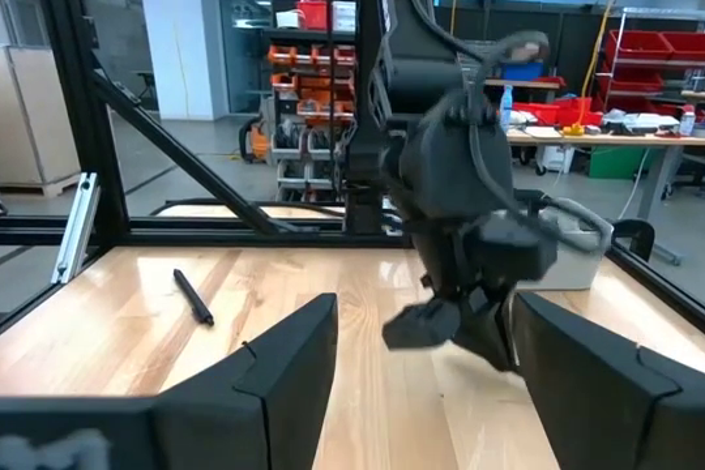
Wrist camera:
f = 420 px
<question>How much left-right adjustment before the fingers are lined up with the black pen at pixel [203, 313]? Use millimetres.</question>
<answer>201 left</answer>
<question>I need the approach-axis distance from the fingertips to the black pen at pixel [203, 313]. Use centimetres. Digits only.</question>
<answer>29.0</answer>
